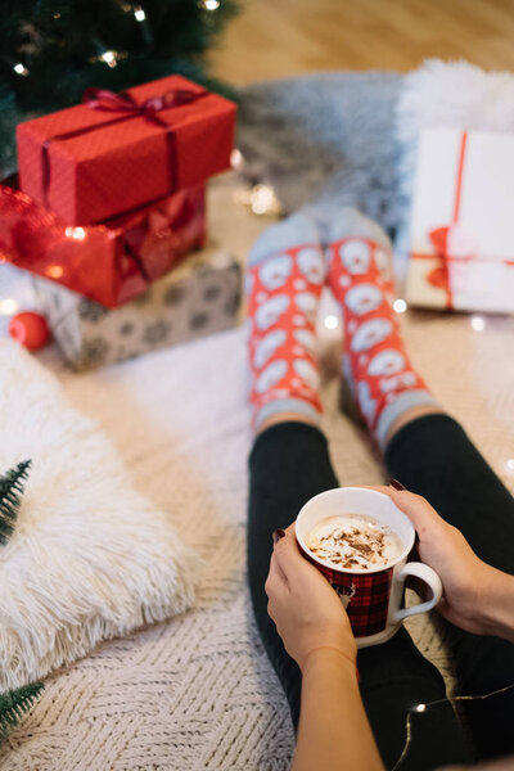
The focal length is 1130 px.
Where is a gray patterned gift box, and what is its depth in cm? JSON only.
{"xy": [147, 314], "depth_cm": 125.7}
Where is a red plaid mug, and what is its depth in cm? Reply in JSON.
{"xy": [373, 582], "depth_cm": 83.1}
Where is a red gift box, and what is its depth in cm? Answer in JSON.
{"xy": [125, 148], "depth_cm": 111.7}
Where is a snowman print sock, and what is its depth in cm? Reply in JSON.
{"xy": [372, 325], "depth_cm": 120.2}
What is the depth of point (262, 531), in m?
0.979
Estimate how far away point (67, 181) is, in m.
1.103
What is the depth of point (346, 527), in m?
0.874
